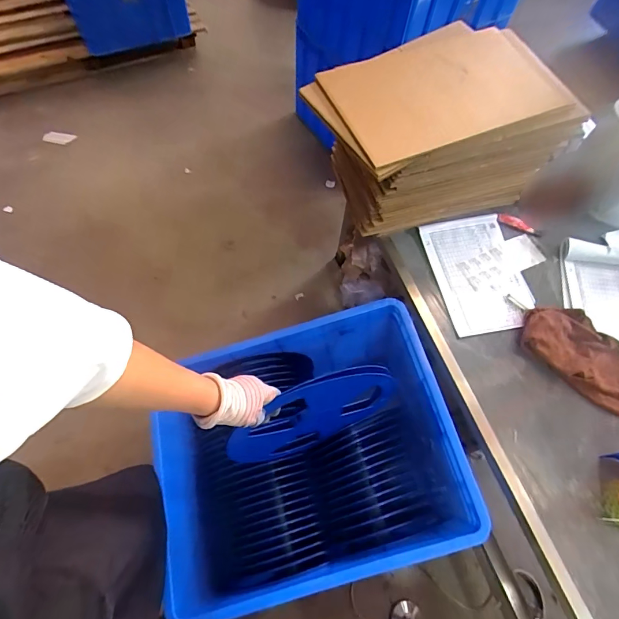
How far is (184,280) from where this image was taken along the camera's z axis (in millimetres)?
1458

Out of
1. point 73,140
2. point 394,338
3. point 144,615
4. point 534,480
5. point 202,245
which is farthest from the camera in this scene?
point 73,140

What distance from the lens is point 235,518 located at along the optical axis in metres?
0.81

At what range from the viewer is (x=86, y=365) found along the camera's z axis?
306mm

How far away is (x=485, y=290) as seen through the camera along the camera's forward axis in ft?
2.95

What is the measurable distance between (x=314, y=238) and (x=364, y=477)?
97.5cm

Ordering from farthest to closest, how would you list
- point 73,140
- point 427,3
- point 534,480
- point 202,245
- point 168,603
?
point 73,140 > point 202,245 > point 427,3 > point 534,480 > point 168,603

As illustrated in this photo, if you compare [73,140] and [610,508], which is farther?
[73,140]

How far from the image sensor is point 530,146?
0.82 m

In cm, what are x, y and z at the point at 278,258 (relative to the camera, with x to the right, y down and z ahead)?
(-11.7, -19.2, 148.5)

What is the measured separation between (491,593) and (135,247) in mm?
1607

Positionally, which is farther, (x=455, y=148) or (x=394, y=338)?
(x=394, y=338)

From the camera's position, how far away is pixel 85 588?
357 mm

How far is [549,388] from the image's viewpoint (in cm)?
80.5

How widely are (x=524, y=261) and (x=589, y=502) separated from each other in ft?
1.70

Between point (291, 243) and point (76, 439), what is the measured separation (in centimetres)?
97.4

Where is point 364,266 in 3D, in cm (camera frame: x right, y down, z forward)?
(17.5, -13.8, 125.5)

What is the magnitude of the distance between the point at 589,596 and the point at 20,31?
300.2 cm

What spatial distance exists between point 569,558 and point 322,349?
609 mm

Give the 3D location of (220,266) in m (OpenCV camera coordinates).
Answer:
(-0.328, -0.158, 1.441)

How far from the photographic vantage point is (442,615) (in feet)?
3.38

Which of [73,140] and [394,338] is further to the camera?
[73,140]

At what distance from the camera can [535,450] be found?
773 mm
